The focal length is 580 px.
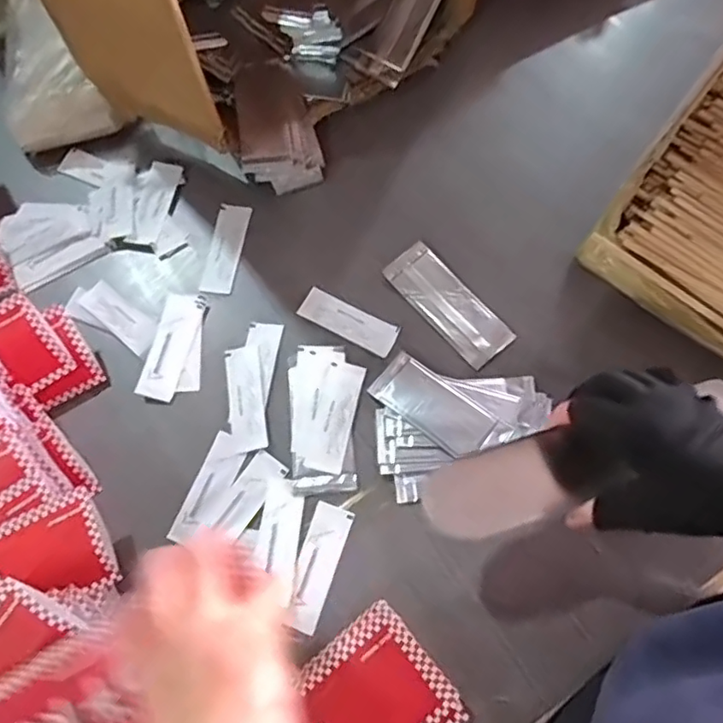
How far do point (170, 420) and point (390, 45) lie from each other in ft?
1.387

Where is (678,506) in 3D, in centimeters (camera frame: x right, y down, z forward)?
(19.1, 8.7, 35.2)

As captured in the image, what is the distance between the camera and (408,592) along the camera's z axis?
43.9 cm

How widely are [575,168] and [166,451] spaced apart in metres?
0.469

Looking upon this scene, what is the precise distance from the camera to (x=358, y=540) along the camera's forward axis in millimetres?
452

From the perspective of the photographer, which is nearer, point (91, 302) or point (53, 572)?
point (53, 572)

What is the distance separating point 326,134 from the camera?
577 millimetres

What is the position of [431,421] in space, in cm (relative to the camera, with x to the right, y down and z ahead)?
(5.6, 4.9, 47.2)

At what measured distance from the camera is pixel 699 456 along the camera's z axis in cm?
34.9

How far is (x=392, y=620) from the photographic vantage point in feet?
1.343

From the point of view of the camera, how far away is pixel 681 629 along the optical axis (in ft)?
0.979

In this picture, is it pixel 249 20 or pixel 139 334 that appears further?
pixel 249 20

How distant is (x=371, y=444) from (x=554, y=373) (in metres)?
0.164

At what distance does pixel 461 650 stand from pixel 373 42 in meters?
0.559

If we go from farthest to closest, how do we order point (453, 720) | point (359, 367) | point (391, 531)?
1. point (359, 367)
2. point (391, 531)
3. point (453, 720)

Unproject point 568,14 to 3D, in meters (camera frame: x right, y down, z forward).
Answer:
(0.239, -0.400, 0.676)

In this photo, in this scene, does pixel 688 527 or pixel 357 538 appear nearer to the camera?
pixel 688 527

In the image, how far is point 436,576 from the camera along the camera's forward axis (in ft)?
1.442

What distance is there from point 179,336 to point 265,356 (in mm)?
79

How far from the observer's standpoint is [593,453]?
0.377 meters

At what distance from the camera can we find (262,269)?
1.772ft

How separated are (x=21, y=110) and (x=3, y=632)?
1.554 feet

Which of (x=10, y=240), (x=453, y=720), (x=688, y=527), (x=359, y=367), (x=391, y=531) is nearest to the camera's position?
(x=688, y=527)
